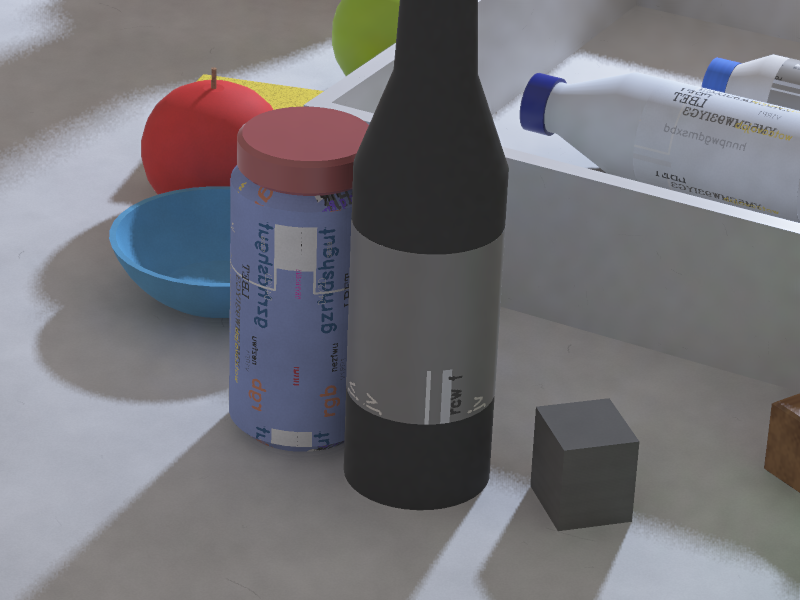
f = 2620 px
Prompt: How far does the camera sit from the bottle at (676, 137)? Round it. Reply in plain English.
Response: The estimated depth of the bottle at (676, 137) from the camera is 128 centimeters.

Prompt: Does the jar stretch wider than 3 centimeters?
Response: yes

Prompt: What is the longest dimension of the jar? Round it. Reply in plain English.
Response: The longest side of the jar is approximately 14 centimeters.

Prompt: How far is the block at (584, 464) to the bottle at (676, 137)? Round it. Reply in plain English.
Response: The block at (584, 464) and the bottle at (676, 137) sit about 29 centimeters from each other.

